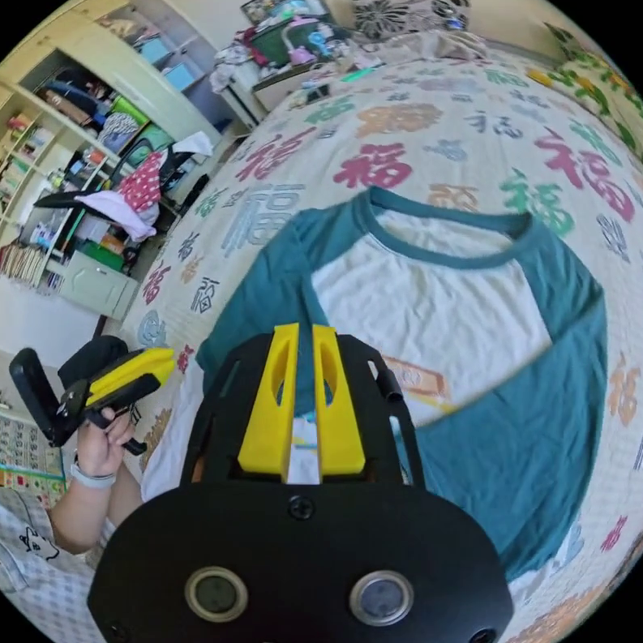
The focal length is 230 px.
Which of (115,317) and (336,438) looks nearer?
(336,438)

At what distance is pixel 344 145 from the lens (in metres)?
0.372

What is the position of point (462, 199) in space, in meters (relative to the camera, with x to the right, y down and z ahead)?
(0.180, -0.155, 0.237)

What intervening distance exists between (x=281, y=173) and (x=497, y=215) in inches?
15.51

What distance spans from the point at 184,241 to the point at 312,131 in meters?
0.417

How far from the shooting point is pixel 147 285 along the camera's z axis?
1.659 feet

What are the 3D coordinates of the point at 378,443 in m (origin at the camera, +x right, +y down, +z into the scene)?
(0.018, 0.037, 0.063)

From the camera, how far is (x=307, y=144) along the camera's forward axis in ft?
1.399

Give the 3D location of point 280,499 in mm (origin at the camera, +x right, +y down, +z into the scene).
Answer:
(-9, 42, 44)

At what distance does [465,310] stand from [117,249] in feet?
8.316

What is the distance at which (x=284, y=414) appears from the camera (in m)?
0.071

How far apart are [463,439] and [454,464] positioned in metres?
0.023

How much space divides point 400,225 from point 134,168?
87.57 inches

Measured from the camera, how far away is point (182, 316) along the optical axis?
1.236 ft

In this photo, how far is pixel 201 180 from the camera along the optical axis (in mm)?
1682

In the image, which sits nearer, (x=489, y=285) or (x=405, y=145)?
(x=489, y=285)

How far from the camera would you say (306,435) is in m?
0.218

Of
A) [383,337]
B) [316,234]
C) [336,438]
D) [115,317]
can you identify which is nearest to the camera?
[336,438]

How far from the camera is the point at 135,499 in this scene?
28.2cm

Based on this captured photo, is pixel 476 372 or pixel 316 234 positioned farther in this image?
pixel 316 234

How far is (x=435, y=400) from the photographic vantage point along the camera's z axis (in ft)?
0.599

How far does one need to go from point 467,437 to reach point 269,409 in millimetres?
181

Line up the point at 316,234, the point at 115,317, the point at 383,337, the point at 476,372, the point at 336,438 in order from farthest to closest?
the point at 115,317
the point at 316,234
the point at 383,337
the point at 476,372
the point at 336,438
